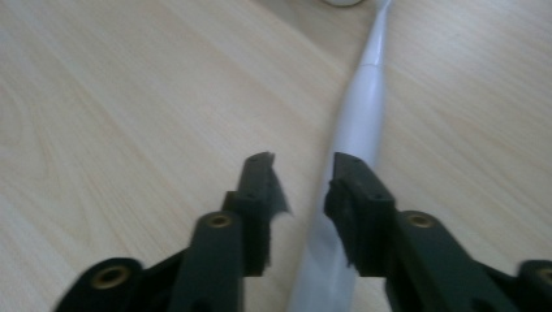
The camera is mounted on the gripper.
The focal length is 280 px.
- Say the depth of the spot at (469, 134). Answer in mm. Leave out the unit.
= 170
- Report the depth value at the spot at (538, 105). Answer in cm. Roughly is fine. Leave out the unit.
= 18
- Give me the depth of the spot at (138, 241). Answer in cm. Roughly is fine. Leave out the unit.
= 14
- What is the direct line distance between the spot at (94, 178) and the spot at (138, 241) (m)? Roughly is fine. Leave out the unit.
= 0.04
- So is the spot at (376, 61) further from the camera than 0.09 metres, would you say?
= Yes
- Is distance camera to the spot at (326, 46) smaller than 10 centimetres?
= No
